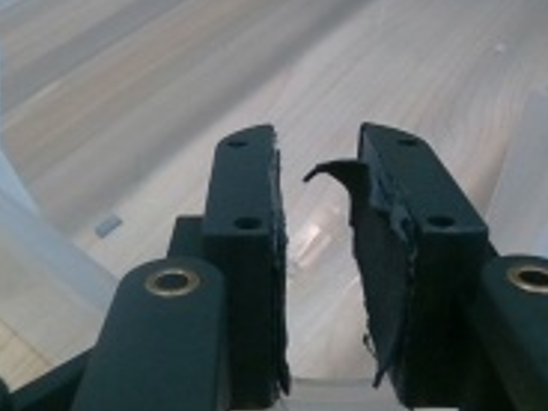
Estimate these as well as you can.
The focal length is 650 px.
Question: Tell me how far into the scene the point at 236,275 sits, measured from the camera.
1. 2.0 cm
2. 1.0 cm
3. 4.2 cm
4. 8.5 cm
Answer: 4

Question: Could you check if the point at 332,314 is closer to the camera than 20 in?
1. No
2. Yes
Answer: 2

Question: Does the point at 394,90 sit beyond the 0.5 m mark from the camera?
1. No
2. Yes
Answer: 1

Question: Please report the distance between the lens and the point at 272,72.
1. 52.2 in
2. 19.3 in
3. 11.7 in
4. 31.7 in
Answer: 3

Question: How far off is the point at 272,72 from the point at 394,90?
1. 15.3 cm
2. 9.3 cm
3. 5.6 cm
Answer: 3

